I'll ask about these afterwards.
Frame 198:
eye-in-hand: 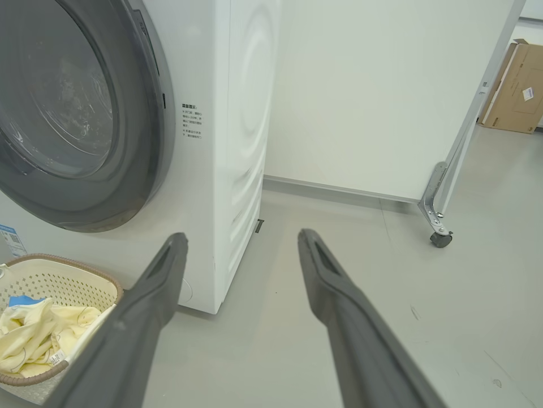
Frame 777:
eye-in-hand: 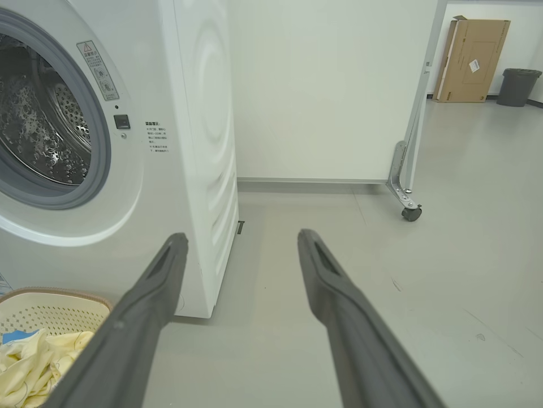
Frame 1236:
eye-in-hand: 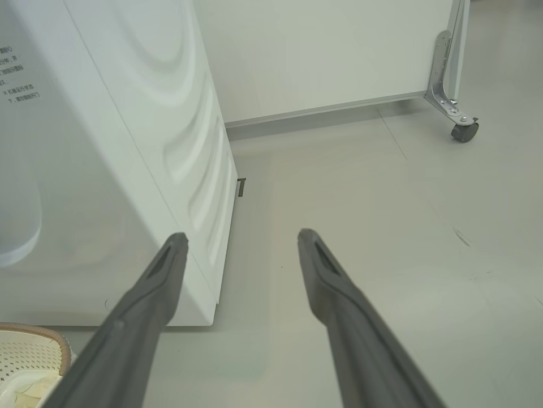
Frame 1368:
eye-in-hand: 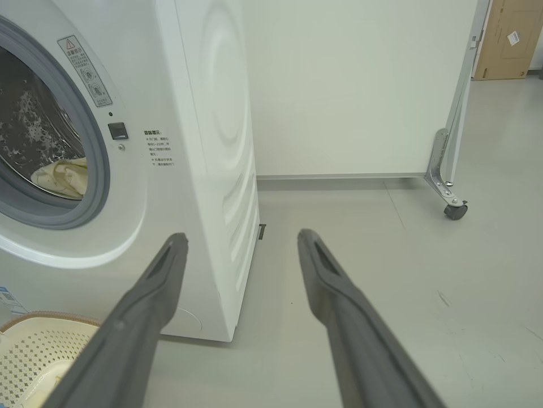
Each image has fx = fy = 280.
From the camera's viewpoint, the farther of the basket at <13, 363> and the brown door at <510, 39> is the brown door.
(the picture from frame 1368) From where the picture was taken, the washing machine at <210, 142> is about 41.2 centimeters away.
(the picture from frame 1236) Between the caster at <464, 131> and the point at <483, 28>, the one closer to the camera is the caster at <464, 131>.
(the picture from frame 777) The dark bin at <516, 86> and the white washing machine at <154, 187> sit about 327.9 centimeters from each other.
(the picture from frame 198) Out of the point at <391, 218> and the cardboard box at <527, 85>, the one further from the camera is the cardboard box at <527, 85>.
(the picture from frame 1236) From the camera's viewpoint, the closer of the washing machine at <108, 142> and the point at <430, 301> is the washing machine at <108, 142>.
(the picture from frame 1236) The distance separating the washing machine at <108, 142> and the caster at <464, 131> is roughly 82.8 centimeters.
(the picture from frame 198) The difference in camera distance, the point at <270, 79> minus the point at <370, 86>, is -24.2 centimeters.
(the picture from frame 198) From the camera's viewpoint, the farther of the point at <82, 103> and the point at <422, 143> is the point at <422, 143>.
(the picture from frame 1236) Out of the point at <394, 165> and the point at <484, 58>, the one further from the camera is the point at <484, 58>.
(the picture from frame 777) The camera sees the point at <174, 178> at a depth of 44.2 centimeters.
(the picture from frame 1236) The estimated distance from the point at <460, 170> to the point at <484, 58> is 75.7 centimeters.
